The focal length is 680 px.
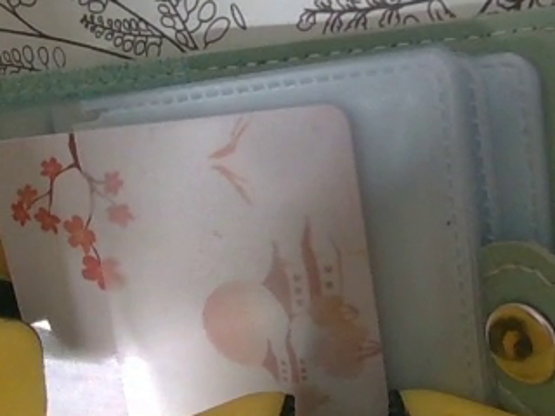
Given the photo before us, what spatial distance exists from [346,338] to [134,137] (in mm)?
39

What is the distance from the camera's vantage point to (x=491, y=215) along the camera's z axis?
0.263 feet

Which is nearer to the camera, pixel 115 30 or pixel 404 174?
pixel 404 174

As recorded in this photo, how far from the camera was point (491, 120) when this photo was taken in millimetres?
74

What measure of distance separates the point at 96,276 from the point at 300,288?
3.1 cm

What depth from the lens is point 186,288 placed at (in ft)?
0.31

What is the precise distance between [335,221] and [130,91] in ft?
0.12

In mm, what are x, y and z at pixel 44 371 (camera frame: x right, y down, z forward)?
(-33, 23, 101)

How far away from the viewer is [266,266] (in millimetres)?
90

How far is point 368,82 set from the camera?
80mm

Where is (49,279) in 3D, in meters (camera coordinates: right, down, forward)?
(-0.034, 0.010, 0.104)

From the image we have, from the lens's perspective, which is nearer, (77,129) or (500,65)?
(500,65)

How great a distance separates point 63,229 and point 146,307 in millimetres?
16

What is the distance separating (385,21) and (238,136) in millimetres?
24

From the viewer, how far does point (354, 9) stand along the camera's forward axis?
0.289ft

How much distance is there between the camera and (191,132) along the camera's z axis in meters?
0.09

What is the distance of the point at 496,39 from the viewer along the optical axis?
78 millimetres

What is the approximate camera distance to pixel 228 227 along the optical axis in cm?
9.0

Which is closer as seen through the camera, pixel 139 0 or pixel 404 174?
pixel 404 174

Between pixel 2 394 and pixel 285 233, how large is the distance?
0.137ft

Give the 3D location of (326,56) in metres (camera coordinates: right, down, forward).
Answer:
(0.007, -0.020, 0.089)
